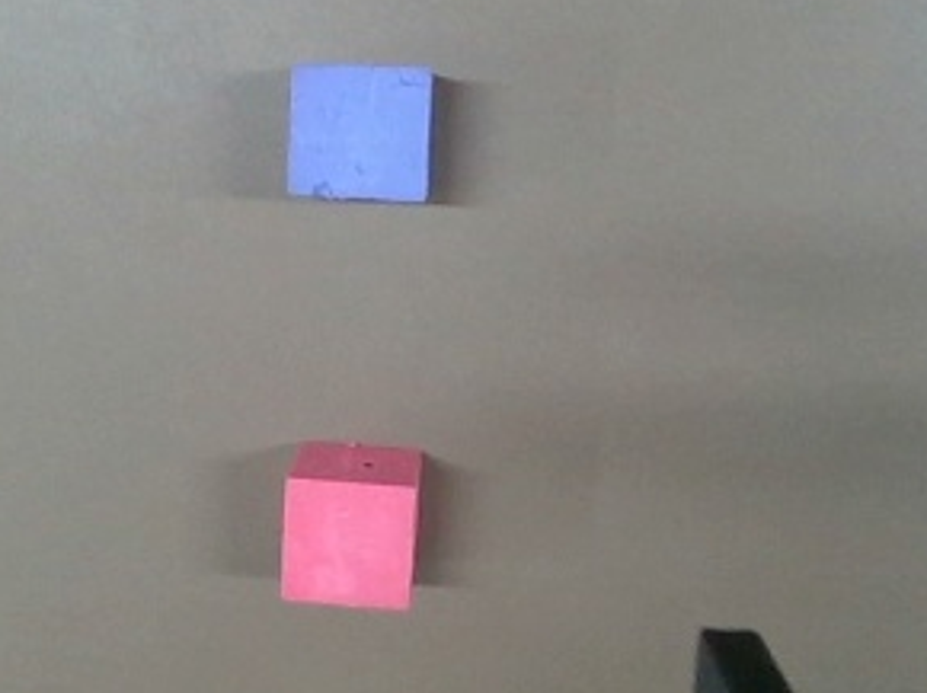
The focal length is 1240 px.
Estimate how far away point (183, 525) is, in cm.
62.9
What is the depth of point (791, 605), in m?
0.62
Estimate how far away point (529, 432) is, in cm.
61.7
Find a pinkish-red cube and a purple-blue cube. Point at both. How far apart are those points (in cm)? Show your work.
Pinkish-red cube: at (353, 496), depth ≈ 56.5 cm
Purple-blue cube: at (359, 119), depth ≈ 54.7 cm
Gap in the image plane ≈ 17.0 cm
Depth gap = 56.5 − 54.7 = 1.8 cm
Distance = √(gap in the image plane² + depth gap²) = √(17.0² + 1.8²) = 17.1 cm
